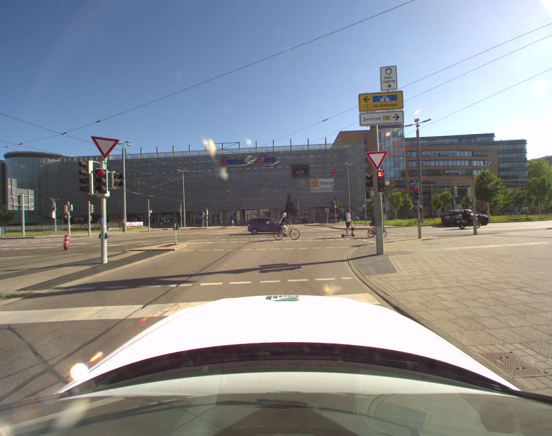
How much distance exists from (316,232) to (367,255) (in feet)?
36.6

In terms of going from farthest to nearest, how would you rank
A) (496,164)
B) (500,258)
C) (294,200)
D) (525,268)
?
(496,164)
(294,200)
(500,258)
(525,268)

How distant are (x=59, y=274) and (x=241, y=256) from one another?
516cm

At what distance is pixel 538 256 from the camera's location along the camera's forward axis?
610cm

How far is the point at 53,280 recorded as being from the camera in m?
5.15

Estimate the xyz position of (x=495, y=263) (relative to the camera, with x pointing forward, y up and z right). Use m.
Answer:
(5.64, -1.25, 5.88)

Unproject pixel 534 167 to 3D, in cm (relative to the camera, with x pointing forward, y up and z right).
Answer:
(7719, 1810, 9508)

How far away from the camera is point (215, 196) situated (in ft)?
210

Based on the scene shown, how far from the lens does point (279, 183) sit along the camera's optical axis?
6282cm

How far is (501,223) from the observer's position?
72.9 feet

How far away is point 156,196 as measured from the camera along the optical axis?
6498 centimetres

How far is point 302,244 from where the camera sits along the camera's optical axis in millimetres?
11440

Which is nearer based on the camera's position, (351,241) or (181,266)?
(181,266)

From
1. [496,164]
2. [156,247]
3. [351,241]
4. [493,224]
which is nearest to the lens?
[156,247]

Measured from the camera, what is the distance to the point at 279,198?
62797 millimetres

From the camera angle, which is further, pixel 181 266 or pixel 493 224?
pixel 493 224

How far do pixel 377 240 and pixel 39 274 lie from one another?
1435 cm

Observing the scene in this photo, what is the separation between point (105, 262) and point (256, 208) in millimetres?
56171

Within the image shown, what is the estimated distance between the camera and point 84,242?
14.7 meters

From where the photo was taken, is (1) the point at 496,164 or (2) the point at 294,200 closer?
(2) the point at 294,200

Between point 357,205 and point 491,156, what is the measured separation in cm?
5048

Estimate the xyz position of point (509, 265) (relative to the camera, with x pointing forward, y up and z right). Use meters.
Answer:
(5.22, -1.23, 5.80)

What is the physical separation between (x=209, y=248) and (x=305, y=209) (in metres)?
53.8
